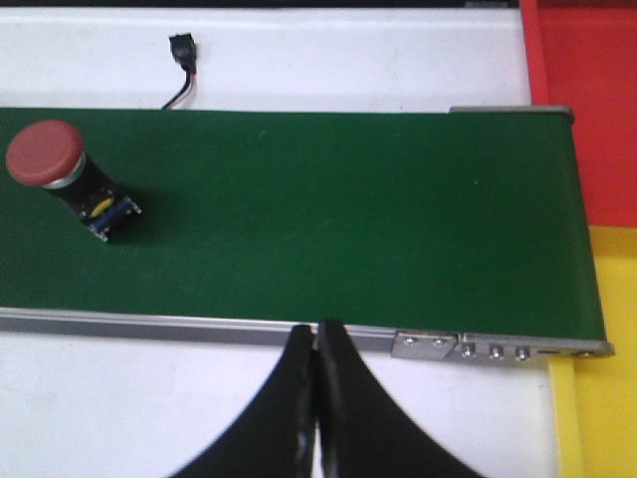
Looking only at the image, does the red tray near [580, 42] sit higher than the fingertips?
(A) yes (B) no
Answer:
(A)
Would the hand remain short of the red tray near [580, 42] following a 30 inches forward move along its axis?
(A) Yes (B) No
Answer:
(B)
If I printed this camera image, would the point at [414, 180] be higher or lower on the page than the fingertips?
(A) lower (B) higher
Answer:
(B)
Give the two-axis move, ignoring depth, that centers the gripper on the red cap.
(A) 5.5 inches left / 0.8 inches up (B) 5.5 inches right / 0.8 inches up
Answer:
(A)
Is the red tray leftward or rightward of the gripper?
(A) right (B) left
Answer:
(A)
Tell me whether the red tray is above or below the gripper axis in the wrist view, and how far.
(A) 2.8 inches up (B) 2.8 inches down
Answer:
(A)
